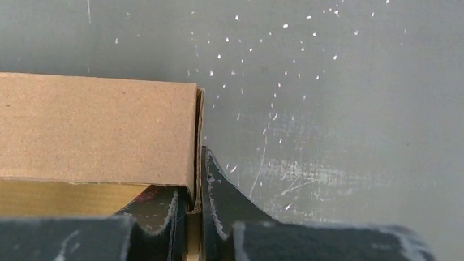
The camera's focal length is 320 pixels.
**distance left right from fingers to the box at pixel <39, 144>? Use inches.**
Left by 1.9 in

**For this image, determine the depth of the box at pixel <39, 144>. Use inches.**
About 3.9 in

